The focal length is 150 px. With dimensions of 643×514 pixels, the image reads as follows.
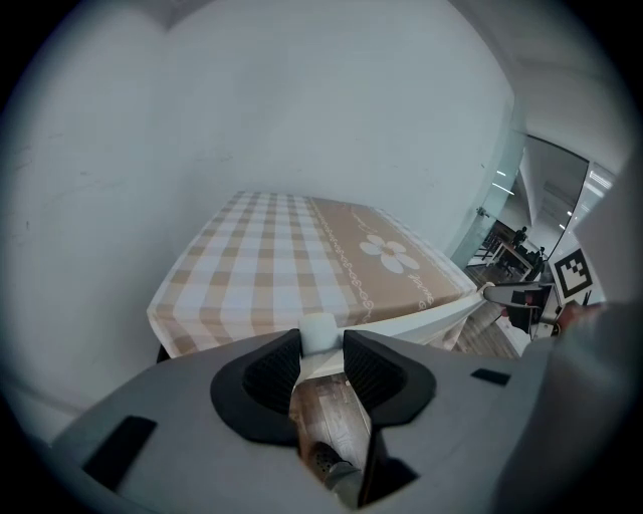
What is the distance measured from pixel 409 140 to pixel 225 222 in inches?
39.16

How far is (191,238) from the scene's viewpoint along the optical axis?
0.681 meters

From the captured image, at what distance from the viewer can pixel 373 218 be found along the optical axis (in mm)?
615

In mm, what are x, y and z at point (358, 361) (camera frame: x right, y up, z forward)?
(22, -66, 82)

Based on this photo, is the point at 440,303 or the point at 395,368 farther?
the point at 440,303

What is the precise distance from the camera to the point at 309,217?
473 mm

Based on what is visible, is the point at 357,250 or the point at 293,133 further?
the point at 293,133

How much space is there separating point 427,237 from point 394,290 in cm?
121.7

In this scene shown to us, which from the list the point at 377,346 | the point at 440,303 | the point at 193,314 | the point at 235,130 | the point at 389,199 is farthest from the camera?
the point at 389,199

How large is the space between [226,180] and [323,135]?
1.609ft

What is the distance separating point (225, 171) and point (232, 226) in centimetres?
44.4

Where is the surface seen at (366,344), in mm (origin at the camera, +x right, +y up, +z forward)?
(25, -52, 79)

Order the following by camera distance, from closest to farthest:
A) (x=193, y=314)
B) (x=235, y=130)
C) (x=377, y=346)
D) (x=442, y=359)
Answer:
(x=442, y=359), (x=377, y=346), (x=193, y=314), (x=235, y=130)

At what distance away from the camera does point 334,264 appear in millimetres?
307

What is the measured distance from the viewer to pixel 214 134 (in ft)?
1.496

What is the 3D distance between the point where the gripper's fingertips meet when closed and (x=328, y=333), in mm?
8

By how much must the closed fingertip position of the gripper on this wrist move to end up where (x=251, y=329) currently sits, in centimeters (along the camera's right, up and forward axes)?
(-11.0, -5.2, 8.3)

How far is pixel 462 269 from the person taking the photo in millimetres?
1668

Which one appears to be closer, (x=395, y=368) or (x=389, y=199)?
(x=395, y=368)

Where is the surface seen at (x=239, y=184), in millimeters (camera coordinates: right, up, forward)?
(-392, 339, 619)

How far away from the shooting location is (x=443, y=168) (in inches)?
32.30

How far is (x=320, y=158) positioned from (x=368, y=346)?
773mm

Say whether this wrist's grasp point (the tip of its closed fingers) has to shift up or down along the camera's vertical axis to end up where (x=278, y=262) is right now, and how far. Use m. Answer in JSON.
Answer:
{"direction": "up", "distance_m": 0.042}

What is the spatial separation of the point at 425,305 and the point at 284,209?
486 mm

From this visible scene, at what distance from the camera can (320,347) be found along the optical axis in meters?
0.099

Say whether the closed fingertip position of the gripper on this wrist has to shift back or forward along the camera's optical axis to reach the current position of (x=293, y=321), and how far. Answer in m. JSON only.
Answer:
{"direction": "forward", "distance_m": 0.090}

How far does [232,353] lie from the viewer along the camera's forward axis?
62 millimetres
